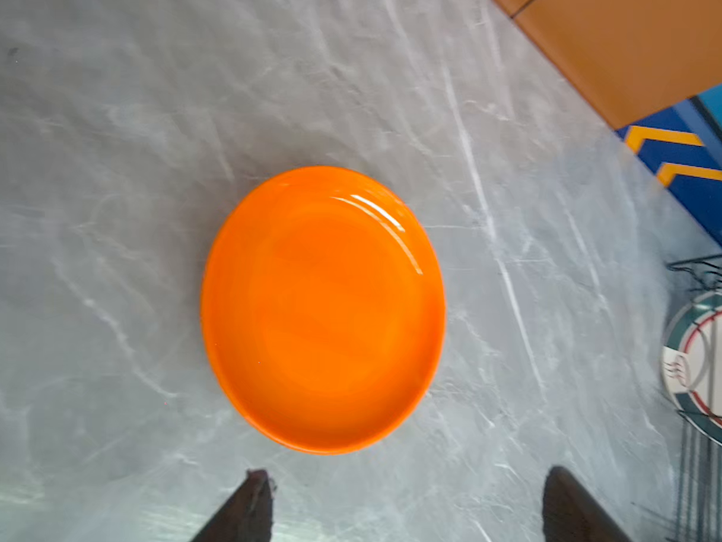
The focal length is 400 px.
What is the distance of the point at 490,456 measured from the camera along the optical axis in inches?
12.28

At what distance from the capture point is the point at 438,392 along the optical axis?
0.30 m

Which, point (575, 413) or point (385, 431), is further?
point (575, 413)

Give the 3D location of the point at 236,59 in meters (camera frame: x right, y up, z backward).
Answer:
(-0.076, 0.124, -0.260)

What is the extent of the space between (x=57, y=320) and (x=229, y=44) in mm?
174

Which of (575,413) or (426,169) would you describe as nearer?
(426,169)

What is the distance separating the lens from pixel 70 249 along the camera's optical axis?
0.21 m

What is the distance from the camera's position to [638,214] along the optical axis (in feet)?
1.50

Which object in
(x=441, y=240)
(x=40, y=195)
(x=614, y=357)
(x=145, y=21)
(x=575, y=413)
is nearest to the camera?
(x=40, y=195)

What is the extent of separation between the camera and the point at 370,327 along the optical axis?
257 millimetres

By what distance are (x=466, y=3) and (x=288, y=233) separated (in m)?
0.28

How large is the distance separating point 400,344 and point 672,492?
413 millimetres

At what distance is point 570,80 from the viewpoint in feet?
1.46

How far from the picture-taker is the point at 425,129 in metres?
0.32

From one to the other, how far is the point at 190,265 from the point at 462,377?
205 millimetres

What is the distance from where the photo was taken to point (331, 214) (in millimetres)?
249

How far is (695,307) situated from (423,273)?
1.304ft

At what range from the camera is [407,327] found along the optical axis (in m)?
0.27

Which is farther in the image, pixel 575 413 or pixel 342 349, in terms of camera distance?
pixel 575 413

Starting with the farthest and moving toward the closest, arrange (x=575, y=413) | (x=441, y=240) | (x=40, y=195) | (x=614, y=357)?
(x=614, y=357) > (x=575, y=413) > (x=441, y=240) > (x=40, y=195)

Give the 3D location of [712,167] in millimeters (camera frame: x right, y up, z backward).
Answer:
(467, 129, -474)

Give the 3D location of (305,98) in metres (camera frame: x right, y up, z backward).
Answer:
(-0.037, 0.110, -0.278)

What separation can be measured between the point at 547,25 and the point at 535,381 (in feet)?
1.15
